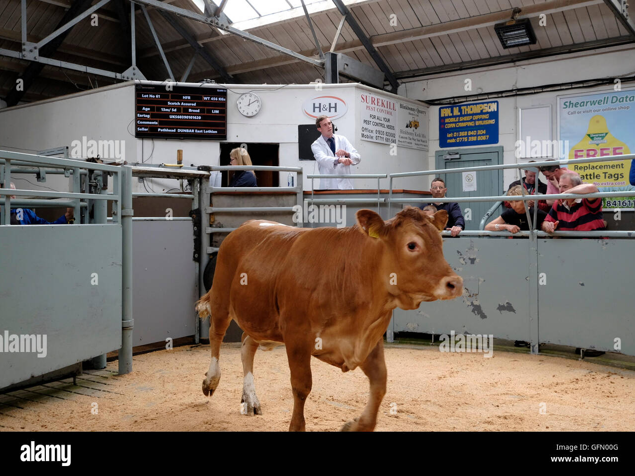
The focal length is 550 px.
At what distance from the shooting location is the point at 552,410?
3950mm

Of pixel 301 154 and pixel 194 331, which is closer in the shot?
pixel 194 331

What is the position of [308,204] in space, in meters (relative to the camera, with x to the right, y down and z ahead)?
(-0.12, -0.42, 6.95)

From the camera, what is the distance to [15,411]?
156 inches

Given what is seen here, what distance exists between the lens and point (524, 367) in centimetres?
529

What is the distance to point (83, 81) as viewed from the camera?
49.1 ft

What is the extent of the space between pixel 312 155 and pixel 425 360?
6.52 metres

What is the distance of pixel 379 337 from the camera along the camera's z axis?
2890 mm

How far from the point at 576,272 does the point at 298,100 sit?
7513mm

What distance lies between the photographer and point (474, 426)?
3555 mm

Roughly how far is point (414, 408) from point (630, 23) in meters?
8.55

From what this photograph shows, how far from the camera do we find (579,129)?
10.8 m

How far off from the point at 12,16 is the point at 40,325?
10873mm

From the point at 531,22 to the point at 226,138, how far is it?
21.2 feet

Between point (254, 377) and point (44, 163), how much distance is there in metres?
2.46

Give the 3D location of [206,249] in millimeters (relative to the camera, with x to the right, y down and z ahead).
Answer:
(-1334, 141, 6692)

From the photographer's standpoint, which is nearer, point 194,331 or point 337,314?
point 337,314

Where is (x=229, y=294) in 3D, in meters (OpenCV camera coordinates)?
(-0.61, 0.39, 3.82)

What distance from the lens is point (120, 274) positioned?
16.4 ft
